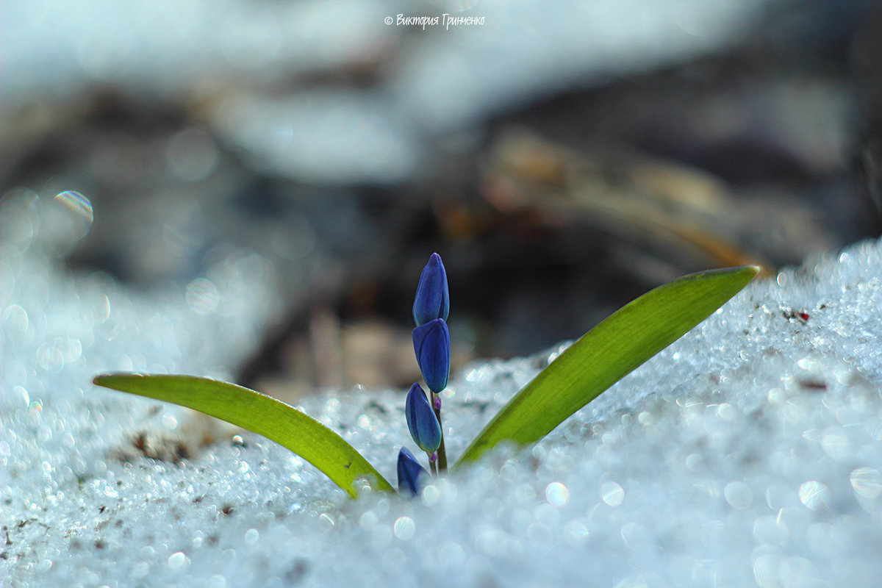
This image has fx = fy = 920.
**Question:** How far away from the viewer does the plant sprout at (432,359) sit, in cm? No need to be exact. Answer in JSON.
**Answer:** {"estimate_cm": 16}

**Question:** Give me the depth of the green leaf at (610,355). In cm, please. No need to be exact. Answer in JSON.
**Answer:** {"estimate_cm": 15}

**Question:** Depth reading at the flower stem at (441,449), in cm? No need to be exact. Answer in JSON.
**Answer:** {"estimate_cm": 16}

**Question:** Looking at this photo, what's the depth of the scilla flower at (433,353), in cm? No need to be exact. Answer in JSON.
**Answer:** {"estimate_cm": 16}

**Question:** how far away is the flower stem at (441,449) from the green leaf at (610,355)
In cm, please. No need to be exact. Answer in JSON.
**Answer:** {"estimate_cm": 3}

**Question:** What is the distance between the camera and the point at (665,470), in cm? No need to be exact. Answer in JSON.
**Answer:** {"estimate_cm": 13}

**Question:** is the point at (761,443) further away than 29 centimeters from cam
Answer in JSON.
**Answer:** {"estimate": false}

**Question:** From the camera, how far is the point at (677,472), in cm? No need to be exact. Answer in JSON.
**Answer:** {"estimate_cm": 13}

